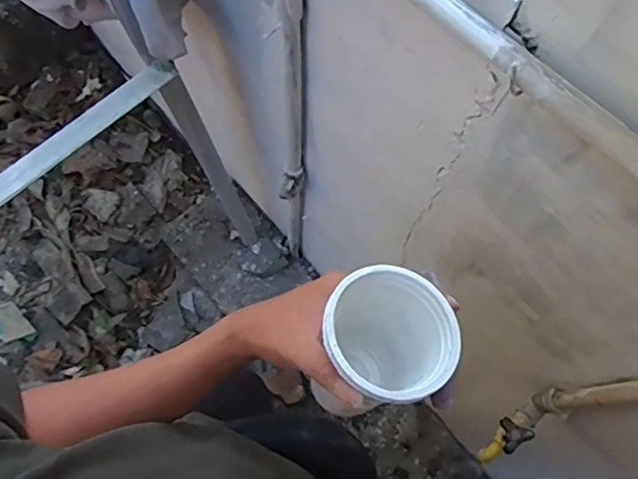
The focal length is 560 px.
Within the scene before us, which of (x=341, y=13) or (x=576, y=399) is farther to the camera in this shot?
(x=576, y=399)

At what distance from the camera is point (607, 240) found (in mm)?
476

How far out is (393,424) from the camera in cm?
149.6

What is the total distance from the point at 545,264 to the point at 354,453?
0.902 feet

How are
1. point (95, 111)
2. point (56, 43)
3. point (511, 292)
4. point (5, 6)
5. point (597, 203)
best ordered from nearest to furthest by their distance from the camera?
1. point (597, 203)
2. point (511, 292)
3. point (95, 111)
4. point (5, 6)
5. point (56, 43)

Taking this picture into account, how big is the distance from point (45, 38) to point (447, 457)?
5.821 feet

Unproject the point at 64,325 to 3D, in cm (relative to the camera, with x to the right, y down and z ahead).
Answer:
(-73.9, 24.8, 165.1)

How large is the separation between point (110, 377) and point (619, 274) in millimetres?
440

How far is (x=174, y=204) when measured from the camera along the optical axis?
1758 mm

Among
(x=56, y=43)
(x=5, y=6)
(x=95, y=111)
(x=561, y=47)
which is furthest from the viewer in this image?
(x=56, y=43)

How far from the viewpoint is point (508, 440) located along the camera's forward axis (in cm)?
76.2

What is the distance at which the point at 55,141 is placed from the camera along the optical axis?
0.75 metres

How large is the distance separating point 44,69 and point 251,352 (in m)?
1.82

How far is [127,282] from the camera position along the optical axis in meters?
1.68

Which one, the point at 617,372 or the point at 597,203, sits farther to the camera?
the point at 617,372

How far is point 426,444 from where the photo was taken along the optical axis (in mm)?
1491

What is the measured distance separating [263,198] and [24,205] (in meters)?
0.93

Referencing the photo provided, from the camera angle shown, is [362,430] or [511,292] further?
[362,430]

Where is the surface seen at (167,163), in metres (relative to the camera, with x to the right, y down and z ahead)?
(-0.485, -0.244, 1.808)

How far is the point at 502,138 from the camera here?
0.49 metres

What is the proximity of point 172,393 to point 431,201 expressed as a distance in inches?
15.54

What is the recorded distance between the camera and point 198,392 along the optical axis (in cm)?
43.2

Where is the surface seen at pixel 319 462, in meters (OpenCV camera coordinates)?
(0.001, 0.224, 0.565)
